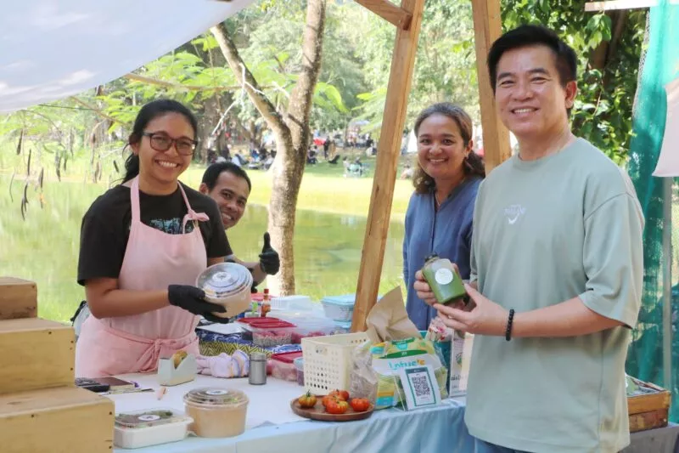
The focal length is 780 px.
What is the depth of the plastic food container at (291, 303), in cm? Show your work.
Edge pixels: (270, 302), (312, 302)
True span ≈ 24.3 cm
Span in the image = 312 − 270 = 42 px
Distance = focal length × true span ÷ span in the image = 780 × 24.3 ÷ 42 = 451.3 cm
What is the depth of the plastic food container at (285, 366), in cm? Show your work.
Edge pixels: (268, 368), (301, 368)
True span ≈ 11.4 cm
Span in the image = 301 − 268 = 33 px
Distance = focal length × true span ÷ span in the image = 780 × 11.4 ÷ 33 = 269.5 cm
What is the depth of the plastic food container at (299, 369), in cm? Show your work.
Edge pixels: (298, 357), (299, 385)
True span ≈ 9.2 cm
Span in the image = √((299 − 298)² + (385 − 357)²) = 28 px
Distance = focal length × true span ÷ span in the image = 780 × 9.2 ÷ 28 = 256.3 cm
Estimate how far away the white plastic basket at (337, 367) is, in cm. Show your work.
Edge pixels: (301, 339), (368, 339)
True span ≈ 20.7 cm
Span in the image = 368 − 301 = 67 px
Distance = focal length × true span ÷ span in the image = 780 × 20.7 ÷ 67 = 241.0 cm
